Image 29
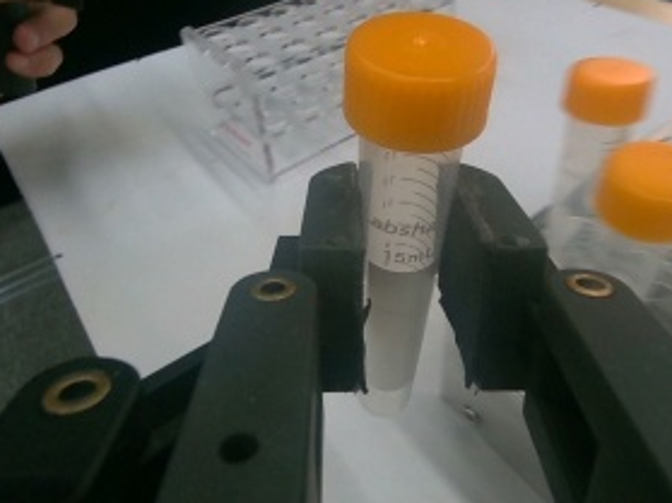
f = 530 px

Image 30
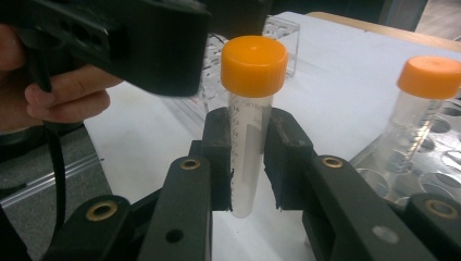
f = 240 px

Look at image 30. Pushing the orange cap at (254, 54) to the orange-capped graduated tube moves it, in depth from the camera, farther
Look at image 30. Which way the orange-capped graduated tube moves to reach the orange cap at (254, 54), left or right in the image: left.
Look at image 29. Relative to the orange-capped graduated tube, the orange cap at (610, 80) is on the right in the image.
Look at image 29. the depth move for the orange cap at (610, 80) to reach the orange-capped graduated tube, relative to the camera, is closer
